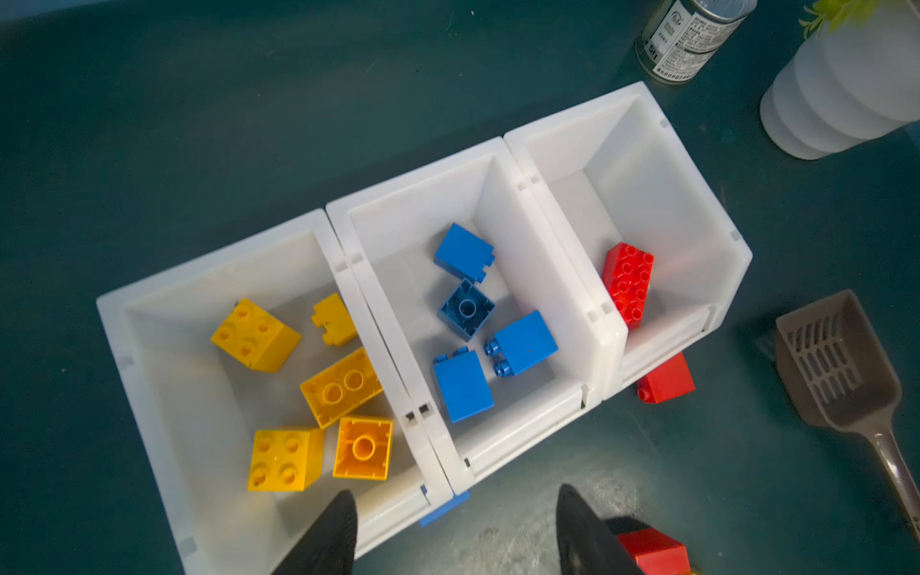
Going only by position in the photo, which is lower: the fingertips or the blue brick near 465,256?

The fingertips

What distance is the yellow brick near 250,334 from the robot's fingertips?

About 6.8 inches

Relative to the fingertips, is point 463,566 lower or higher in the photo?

Lower

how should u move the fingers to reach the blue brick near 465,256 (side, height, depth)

Right by 0.4 inches / up by 0.3 inches / forward by 7.2 inches

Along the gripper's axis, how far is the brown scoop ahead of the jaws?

About 7.0 inches

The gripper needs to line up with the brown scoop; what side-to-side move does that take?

Right by 13.0 inches

